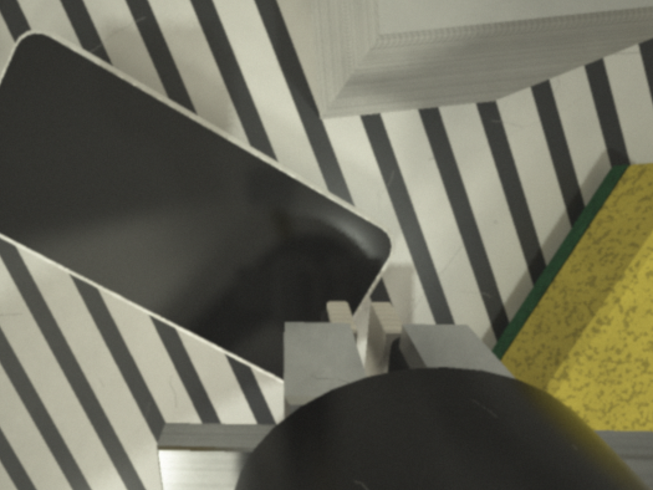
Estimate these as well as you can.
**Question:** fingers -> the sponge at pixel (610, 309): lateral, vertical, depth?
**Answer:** Right 79 mm; up 9 mm; forward 4 mm

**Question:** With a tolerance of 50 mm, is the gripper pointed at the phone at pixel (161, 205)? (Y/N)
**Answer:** N

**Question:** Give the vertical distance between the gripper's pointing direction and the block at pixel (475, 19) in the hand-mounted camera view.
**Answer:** Up 80 mm

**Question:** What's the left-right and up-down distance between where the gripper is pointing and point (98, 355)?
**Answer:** Left 96 mm; down 24 mm

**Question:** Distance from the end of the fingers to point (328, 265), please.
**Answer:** 30 mm

